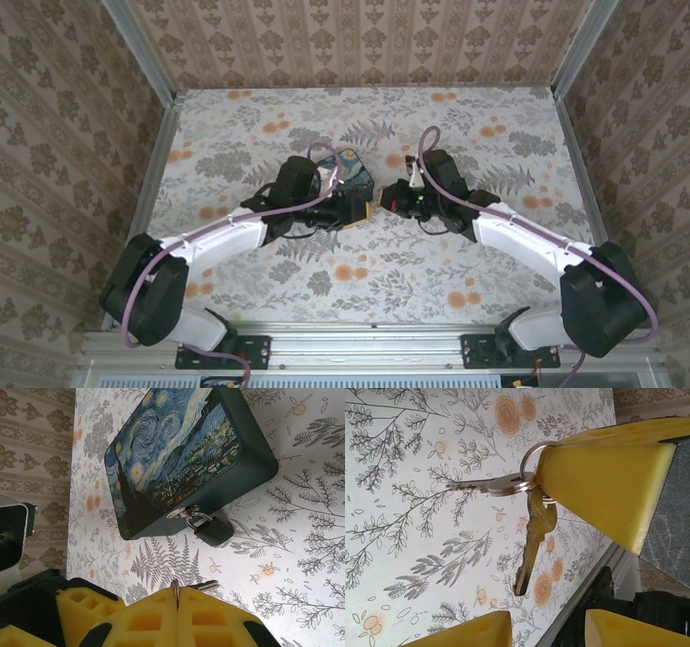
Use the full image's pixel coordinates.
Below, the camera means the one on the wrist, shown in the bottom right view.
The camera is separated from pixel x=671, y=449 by 7.8 cm.
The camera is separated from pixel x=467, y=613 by 26.7 cm.
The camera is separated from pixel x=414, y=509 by 22.4 cm.
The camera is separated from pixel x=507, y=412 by 30.6 cm.
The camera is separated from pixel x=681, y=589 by 67.8 cm.
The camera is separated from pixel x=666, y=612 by 37.7 cm.
